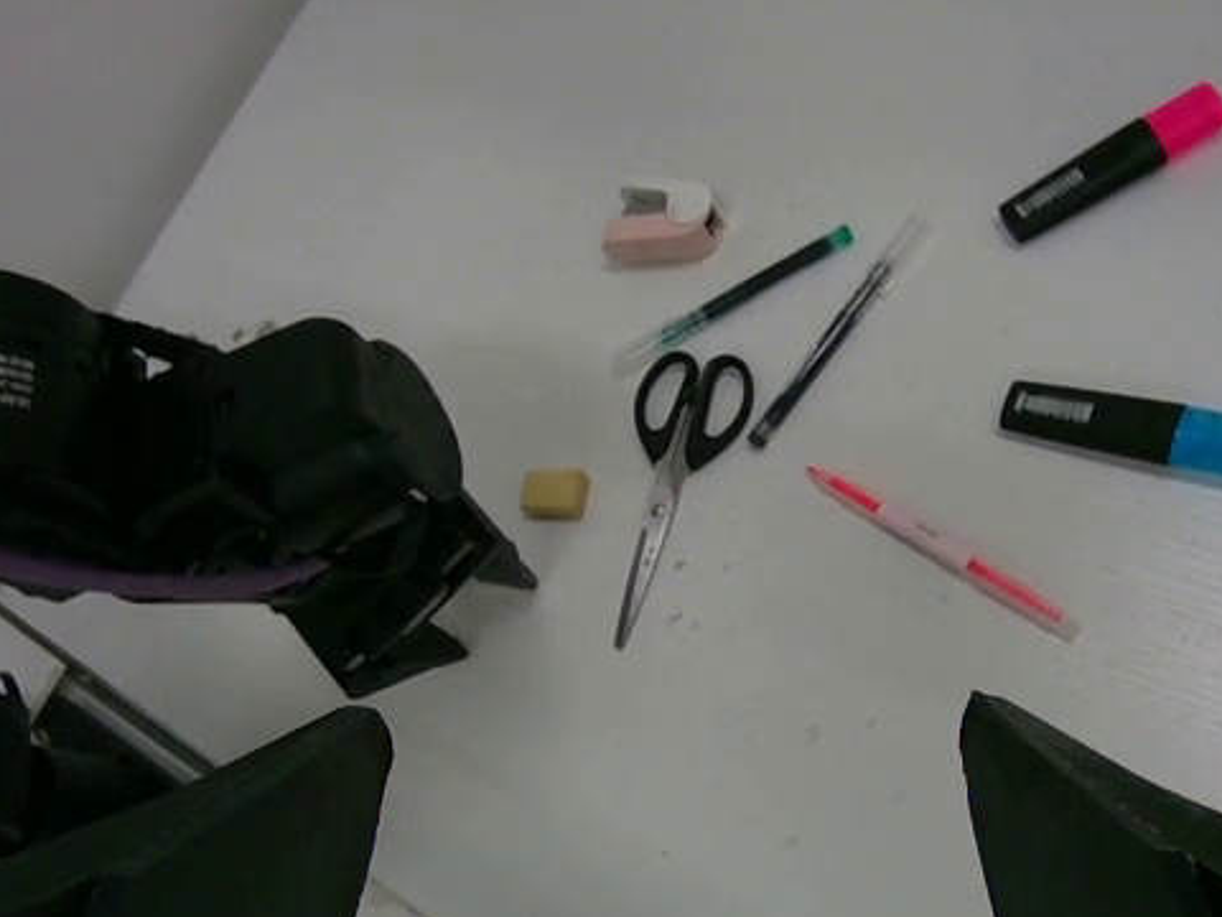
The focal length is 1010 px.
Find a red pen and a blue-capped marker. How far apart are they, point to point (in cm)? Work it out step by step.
Red pen: pixel (933, 541), depth ≈ 43.8 cm
Blue-capped marker: pixel (1146, 431), depth ≈ 41.1 cm
Difference in the image plane ≈ 9.3 cm
Depth difference = 43.8 - 41.1 = 2.7 cm
Total distance = sqrt(difference in the image plane^2 + depth difference^2) = sqrt(9.3^2 + 2.7^2) = 9.7 cm
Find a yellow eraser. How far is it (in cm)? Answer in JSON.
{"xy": [553, 495], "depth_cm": 51.6}
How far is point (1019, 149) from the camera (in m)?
0.493
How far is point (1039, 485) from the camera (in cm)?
43.7
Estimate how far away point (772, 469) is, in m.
0.487
